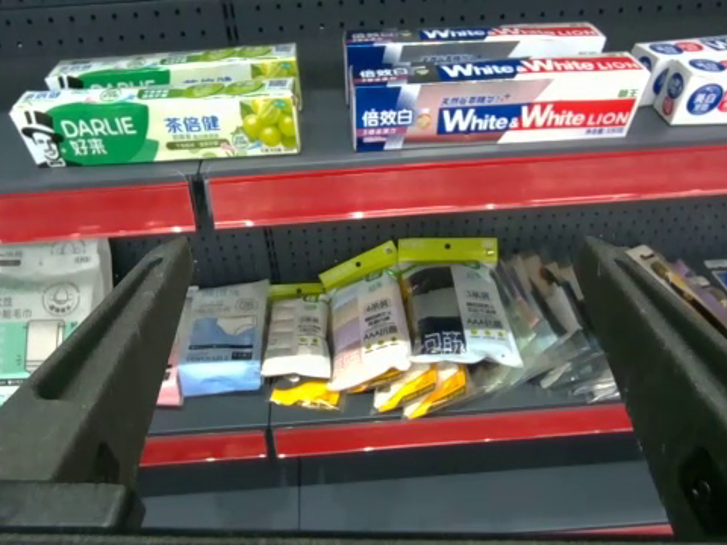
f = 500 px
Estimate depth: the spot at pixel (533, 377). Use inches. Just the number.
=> 28.3
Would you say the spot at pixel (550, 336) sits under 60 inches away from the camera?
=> yes
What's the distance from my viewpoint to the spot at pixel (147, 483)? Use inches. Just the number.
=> 37.6
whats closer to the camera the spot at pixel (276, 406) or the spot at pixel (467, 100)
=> spot at pixel (467, 100)
